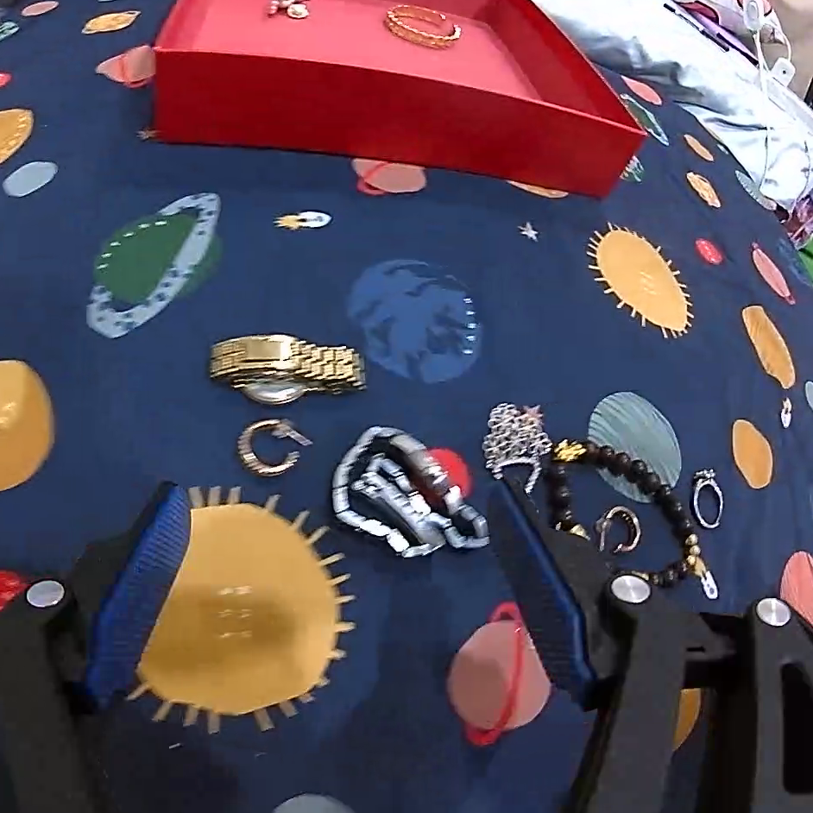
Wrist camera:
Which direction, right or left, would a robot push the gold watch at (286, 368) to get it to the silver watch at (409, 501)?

right

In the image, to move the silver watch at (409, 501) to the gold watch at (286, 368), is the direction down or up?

up

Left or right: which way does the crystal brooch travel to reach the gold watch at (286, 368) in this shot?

left

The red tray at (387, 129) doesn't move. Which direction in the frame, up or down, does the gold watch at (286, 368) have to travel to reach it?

up

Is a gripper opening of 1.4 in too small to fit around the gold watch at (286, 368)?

No

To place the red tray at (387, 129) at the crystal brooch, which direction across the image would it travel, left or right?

right

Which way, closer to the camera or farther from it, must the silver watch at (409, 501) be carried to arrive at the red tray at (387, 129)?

farther

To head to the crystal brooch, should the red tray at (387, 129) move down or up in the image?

down

